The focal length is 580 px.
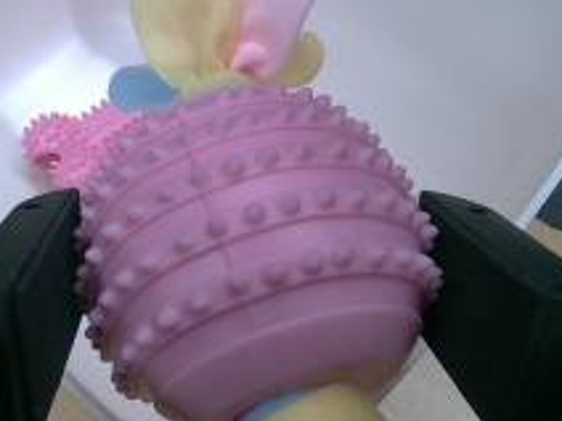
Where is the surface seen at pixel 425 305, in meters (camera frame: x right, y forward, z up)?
(0.023, 0.096, -0.015)

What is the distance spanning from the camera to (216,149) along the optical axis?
0.084 m

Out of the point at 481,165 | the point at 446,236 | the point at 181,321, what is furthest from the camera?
the point at 481,165

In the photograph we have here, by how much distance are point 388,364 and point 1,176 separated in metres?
0.264

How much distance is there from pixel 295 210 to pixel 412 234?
2.3 centimetres

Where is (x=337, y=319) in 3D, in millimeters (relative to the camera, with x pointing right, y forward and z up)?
(7, 78, -14)

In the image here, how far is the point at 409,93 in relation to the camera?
0.821ft

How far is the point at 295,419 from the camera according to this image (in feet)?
0.251

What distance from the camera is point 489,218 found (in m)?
0.097

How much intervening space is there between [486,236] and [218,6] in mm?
66

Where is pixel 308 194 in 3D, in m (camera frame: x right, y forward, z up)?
(0.004, 0.081, 0.002)

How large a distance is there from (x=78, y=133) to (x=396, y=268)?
0.731 feet

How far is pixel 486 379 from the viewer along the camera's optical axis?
8.6 centimetres

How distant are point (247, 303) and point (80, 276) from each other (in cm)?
3.2

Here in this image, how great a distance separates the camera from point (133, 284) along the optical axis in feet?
0.260

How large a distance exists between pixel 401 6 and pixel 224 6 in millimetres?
130

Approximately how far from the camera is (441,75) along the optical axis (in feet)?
0.766

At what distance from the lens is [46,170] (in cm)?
28.8

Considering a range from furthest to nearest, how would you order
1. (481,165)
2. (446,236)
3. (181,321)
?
(481,165)
(446,236)
(181,321)

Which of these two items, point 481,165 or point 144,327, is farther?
point 481,165

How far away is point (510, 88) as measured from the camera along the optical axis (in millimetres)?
213

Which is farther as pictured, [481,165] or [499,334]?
[481,165]

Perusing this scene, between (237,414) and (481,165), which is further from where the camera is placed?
(481,165)
